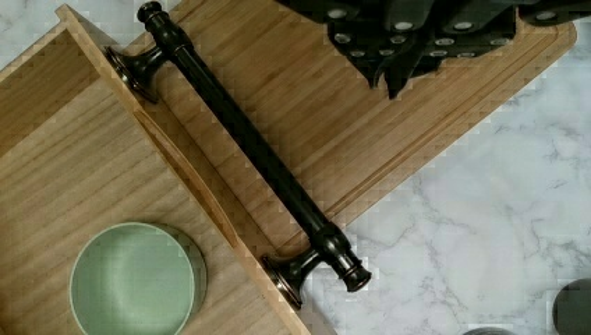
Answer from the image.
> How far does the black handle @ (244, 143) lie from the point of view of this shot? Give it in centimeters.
roughly 37.2 cm
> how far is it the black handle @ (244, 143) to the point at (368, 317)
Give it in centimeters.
roughly 21.8 cm
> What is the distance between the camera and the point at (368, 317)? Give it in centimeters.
roughly 43.5 cm
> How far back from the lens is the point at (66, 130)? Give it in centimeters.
roughly 44.8 cm
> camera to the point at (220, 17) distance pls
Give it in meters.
roughly 0.464 m
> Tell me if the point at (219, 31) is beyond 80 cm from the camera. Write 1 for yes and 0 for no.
0
